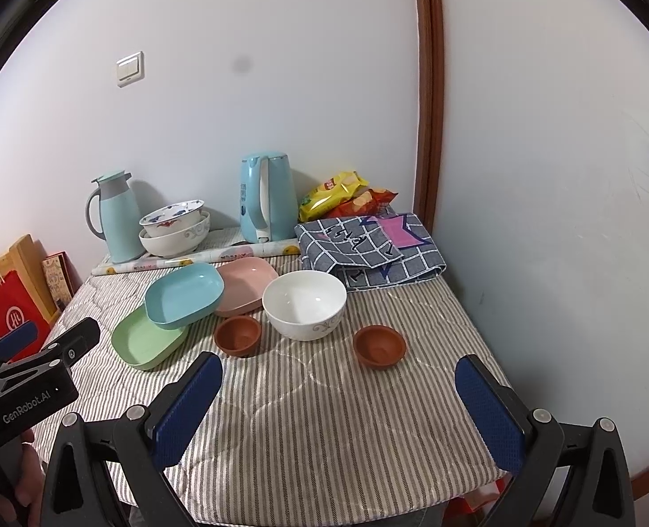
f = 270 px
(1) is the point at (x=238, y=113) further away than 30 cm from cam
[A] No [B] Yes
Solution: B
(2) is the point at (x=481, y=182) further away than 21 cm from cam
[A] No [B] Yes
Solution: B
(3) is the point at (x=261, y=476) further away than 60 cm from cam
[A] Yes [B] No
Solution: B
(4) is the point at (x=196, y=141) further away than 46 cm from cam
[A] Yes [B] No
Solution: A
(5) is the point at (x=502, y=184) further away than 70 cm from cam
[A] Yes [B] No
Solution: B
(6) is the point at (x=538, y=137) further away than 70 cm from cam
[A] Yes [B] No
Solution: B
